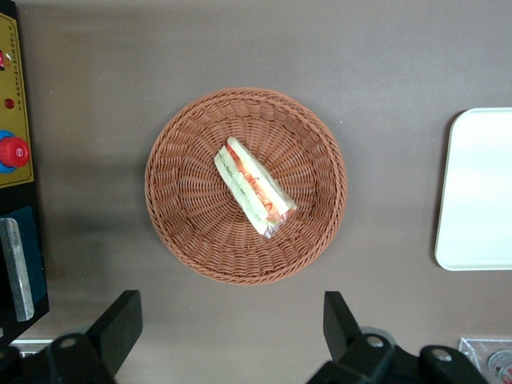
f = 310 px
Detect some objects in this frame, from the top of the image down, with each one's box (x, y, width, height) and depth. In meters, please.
black yellow control box: [0, 0, 49, 346]; 0.430 m
brown wicker basket: [146, 88, 201, 197]; 0.501 m
white tray: [435, 108, 77, 162]; 0.515 m
wrapped sandwich: [214, 138, 83, 100]; 0.390 m

